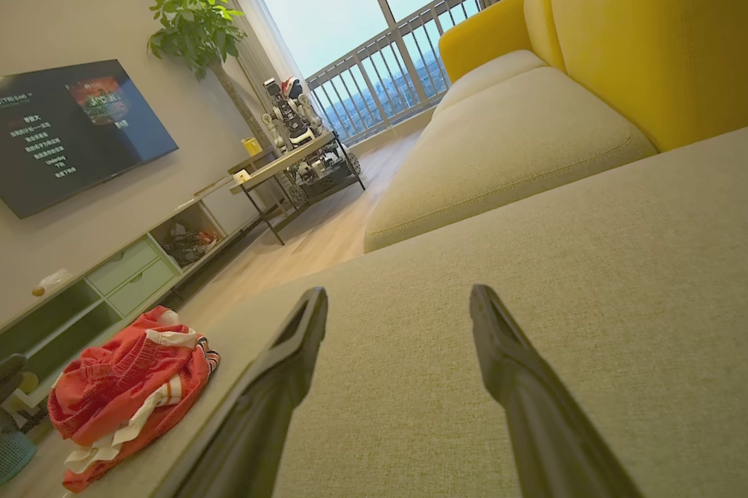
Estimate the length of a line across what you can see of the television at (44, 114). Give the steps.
True size ≈ 79.1 cm
Edge pixels: (26, 73), (80, 192)
Size in pixels = √((80 - 26)² + (192 - 73)²) = 131 px
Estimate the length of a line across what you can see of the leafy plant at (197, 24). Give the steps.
True size ≈ 78.0 cm
Edge pixels: (152, 54), (226, 7)
Size in pixels = √((226 - 152)² + (54 - 7)²) = 88 px
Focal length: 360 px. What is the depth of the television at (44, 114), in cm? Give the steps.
Distance = focal length × true size / size in pixels = 360 × 79.1 / 131 = 217.4 cm
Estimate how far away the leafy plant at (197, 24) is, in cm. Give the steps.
Distance = focal length × true size / size in pixels = 360 × 78.0 / 88 = 319.1 cm
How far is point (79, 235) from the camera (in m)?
2.15
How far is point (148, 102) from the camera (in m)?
2.79
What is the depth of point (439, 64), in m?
3.71
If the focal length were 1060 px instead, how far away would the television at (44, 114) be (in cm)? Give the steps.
Distance = focal length × true size / size in pixels = 1060 × 79.1 / 131 = 640.0 cm
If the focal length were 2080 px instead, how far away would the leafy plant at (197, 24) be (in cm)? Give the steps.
Distance = focal length × true size / size in pixels = 2080 × 78.0 / 88 = 1843.6 cm
